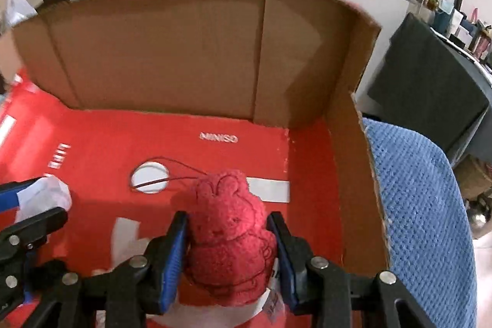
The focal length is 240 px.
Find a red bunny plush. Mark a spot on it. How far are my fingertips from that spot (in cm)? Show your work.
Where the fingertips would meet: pixel (229, 223), depth ≈ 12.9 cm
Red bunny plush: pixel (232, 253), depth ≈ 9.1 cm
Ahead = object depth - fingertip depth = 9.1 - 12.9 = -3.8 cm
Right of the fingertips ≈ 0.1 cm
Down from the fingertips ≈ 0.3 cm
Distance = √(ahead² + right² + down²) = √((-3.8)² + 0.1² + 0.3²) = 3.8 cm
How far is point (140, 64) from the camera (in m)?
0.197
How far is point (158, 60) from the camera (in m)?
0.192
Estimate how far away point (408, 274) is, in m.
0.145
